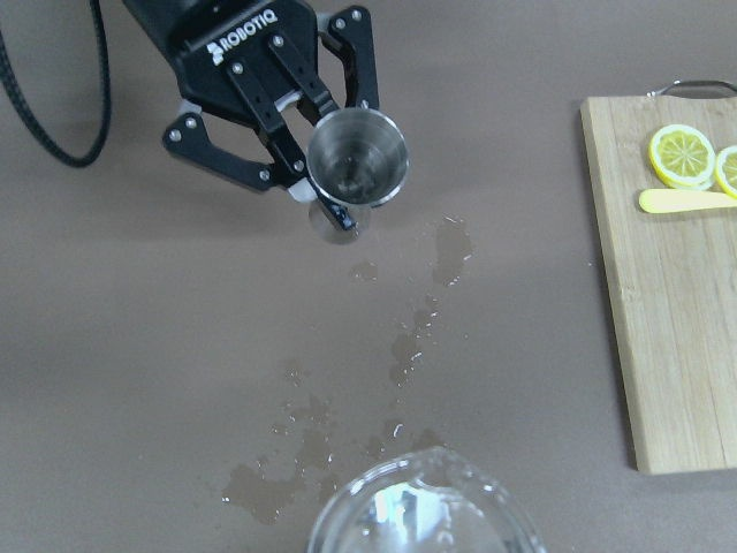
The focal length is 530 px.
For this image, determine the depth of the point at (232, 98). 27.1 cm
Distance, the point at (136, 355) to the point at (10, 27)? 33.7 cm
Tell me the distance from the viewpoint to the point at (144, 134). 47.6 cm
The point at (222, 304) — depth? 44.4 cm
closer one? the point at (433, 89) / the point at (136, 355) the point at (136, 355)
